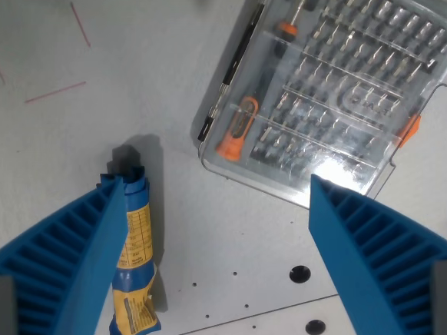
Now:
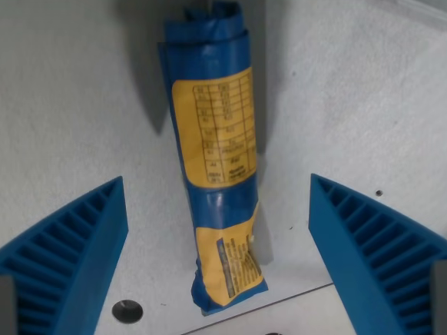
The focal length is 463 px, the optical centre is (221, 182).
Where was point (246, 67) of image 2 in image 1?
[143, 205]
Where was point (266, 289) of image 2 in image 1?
[159, 329]
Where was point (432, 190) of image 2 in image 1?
[267, 275]
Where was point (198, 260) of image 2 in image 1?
[114, 308]
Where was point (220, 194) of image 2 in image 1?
[128, 272]
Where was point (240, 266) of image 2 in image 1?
[138, 315]
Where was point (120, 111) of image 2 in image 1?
hidden
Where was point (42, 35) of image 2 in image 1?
[30, 170]
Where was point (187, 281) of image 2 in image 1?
[108, 321]
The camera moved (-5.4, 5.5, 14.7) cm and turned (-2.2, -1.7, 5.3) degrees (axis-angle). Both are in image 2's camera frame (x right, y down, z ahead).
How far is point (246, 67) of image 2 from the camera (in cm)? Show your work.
Same point in image 1: (143, 205)
Lens distortion: small
With the camera's turn undone = (143, 205) rotated by (2.2, 1.7, -5.3) degrees = (159, 194)
Disparity in y = 194 - 67 = 127 px
Pixels from centre = 194 - 182 = 12 px
Depth = (focal length * move down - pixels from centre * move ahead) / disparity = (463 * 5.5 - 12 * 14.7) / 127 = (2546.5 - 176.4) / 127 = 2370.1 / 127 = 18.7 cm
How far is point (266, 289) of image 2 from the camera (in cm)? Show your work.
Same point in image 1: (159, 329)
Lens distortion: small
With the camera's turn undone = (159, 329) rotated by (2.2, 1.7, -5.3) degrees = (186, 314)
Disparity in x = 186 - 266 = -80 px
Pixels from centre = 186 - 221 = -35 px
Depth = (focal length * move right - pixels from centre * move ahead) / disparity = (463 * (-5.4) - (-35) * 14.7) / (-80) = (-2500.2 - (-514.5)) / (-80) = -1985.7 / (-80) = 24.8 cm
